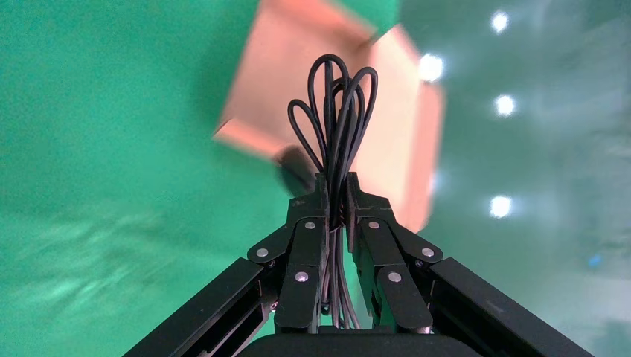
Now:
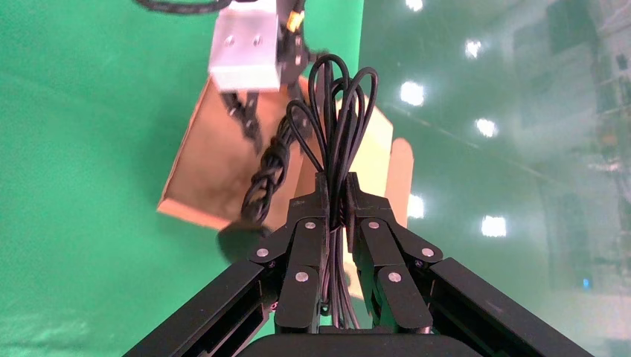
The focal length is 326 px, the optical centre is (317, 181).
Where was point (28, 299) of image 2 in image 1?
[105, 194]
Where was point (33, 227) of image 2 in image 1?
[108, 132]
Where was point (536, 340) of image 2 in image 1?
on the gripper
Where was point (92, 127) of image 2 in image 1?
[156, 46]
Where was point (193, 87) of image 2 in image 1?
[245, 18]
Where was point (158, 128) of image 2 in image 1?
[214, 54]
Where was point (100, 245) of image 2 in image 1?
[163, 155]
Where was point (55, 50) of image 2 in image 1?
out of view
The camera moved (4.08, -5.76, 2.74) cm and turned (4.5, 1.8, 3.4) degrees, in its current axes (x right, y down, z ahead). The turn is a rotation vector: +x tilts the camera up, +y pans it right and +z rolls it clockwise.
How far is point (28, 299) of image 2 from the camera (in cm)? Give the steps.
Same point in image 1: (105, 194)
Lens distortion: small
Without the rotation = (105, 194) rotated by (-4.5, -1.8, -3.4) degrees = (90, 234)
Shift in y = 234 − 299 = -65 px
Pixels from centre = 234 − 181 = 53 px
Depth = (focal length × move down − pixels from centre × move ahead) ÷ shift = (326 × (-5.76) − 53 × 2.74) ÷ (-65) = (-1877.76 − 145.22) ÷ (-65) = -2022.98 ÷ (-65) = 31.1 cm
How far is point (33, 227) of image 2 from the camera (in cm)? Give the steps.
Same point in image 1: (108, 132)
Lens distortion: small
Without the rotation = (108, 132) rotated by (-4.5, -1.8, -3.4) degrees = (93, 170)
Shift in x = 93 − 33 = 60 px
Pixels from centre = 93 − 317 = -224 px
Depth = (focal length × move right − pixels from centre × move ahead) ÷ shift = (326 × 4.08 − (-224) × 2.74) ÷ 60 = (1330.08 − (-613.76)) ÷ 60 = 1943.84 ÷ 60 = 32.4 cm
